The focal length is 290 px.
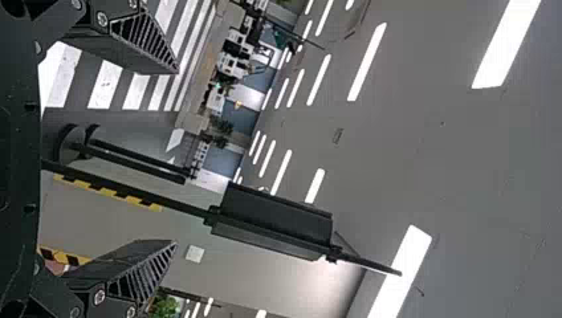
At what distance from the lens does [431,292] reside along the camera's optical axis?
1.92 m

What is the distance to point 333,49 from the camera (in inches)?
244.52

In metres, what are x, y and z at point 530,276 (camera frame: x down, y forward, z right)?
(0.599, 1.431, 1.251)

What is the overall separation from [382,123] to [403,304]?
1.91 metres

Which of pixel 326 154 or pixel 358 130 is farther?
pixel 326 154

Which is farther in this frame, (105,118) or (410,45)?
(410,45)

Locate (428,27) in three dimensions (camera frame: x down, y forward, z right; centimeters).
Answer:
(-141.5, 308.5, 159.3)

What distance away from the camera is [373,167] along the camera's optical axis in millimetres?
3154

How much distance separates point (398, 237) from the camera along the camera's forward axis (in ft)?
7.91

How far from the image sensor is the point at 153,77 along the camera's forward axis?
3.38 metres

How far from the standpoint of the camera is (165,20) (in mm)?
3032

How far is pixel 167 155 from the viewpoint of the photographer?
6.21m

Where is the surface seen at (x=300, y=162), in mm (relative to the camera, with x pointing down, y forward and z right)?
(96, 5648, 361)

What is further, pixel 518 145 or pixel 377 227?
pixel 377 227

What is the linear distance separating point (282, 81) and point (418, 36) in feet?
24.18

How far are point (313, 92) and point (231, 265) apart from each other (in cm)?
490.3

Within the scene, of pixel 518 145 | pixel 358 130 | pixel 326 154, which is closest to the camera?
pixel 518 145

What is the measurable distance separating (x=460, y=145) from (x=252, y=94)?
9248 millimetres

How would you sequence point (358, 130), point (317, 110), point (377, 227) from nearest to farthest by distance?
1. point (377, 227)
2. point (358, 130)
3. point (317, 110)

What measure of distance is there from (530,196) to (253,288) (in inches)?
78.30

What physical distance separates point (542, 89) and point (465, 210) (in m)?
0.85

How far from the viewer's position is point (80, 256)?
2.08 meters

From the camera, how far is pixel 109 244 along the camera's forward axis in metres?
2.11
